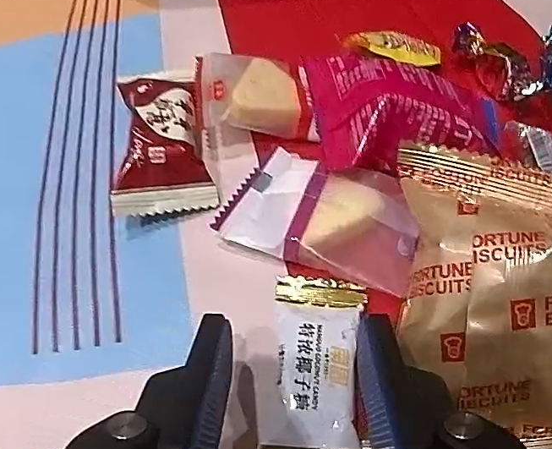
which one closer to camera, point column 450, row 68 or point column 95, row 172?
point column 95, row 172
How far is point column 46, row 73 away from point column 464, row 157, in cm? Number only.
18.6
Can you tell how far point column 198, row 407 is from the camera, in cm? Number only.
8.4
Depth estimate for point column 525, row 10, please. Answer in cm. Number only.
25.1
